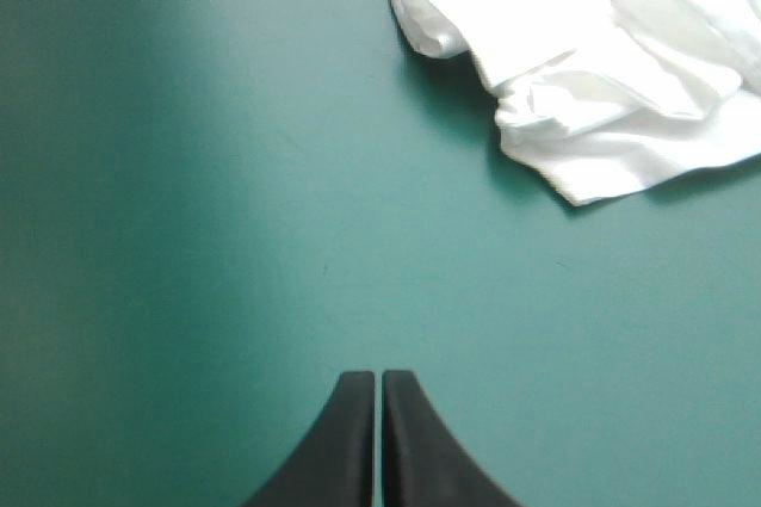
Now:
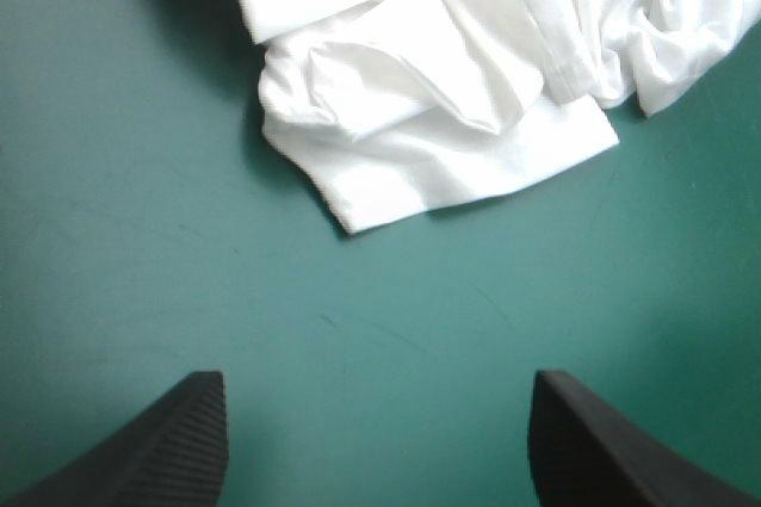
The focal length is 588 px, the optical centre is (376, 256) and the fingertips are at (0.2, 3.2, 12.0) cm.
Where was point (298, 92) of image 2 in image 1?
[523, 110]
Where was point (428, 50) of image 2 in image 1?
[626, 71]
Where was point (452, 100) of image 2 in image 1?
[652, 101]
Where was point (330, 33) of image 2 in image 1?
[543, 72]
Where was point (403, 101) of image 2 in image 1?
[610, 105]
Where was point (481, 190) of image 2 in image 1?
[691, 164]
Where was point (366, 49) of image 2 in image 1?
[573, 73]
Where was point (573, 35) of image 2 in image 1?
[758, 35]
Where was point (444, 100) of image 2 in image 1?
[644, 99]
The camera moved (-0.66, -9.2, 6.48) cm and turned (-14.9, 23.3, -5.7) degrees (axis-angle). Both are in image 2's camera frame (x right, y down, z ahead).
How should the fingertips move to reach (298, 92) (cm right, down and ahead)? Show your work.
Same point in image 1: (523, 110)
Lens distortion: small
Without the rotation = (523, 110) rotated by (14.9, -23.3, 5.7) degrees = (305, -59)
Disparity in y = -59 − 92 = -151 px
Pixels from centre = -59 − 256 = -315 px
Depth = (focal length × move down − pixels from centre × move ahead) / disparity = (588 × (-9.2) − (-315) × 6.48) / (-151) = (-5409.6 − (-2041.2)) / (-151) = -3368.4 / (-151) = 22.3 cm
Right of the camera = (x − centre x) × depth / focal length = (298 − 376) × 22.3 / 588 = -3.0 cm
Down from the camera = (y − centre y) × depth / focal length = (92 − 256) × 22.3 / 588 = -6.2 cm
Offset = (right, down, depth) − fingertips = (-3.0, -6.2, 22.3) − (0.2, 3.2, 12.0) = (-3.2, -9.4, 10.3) cm
Between the fingers? no
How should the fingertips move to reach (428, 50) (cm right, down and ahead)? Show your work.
Same point in image 1: (626, 71)
Lens distortion: small
Without the rotation = (626, 71) rotated by (14.9, -23.3, 5.7) degrees = (410, -74)
Disparity in y = -74 − 50 = -124 px
Pixels from centre = -74 − 256 = -330 px
Depth = (focal length × move down − pixels from centre × move ahead) / disparity = (588 × (-9.2) − (-330) × 6.48) / (-124) = (-5409.6 − (-2138.4)) / (-124) = -3271.2 / (-124) = 26.4 cm
Right of the camera = (x − centre x) × depth / focal length = (428 − 376) × 26.4 / 588 = 2.3 cm
Down from the camera = (y − centre y) × depth / focal length = (50 − 256) × 26.4 / 588 = -9.2 cm
Offset = (right, down, depth) − fingertips = (2.3, -9.2, 26.4) − (0.2, 3.2, 12.0) = (2.1, -12.4, 14.4) cm
Between the fingers? no
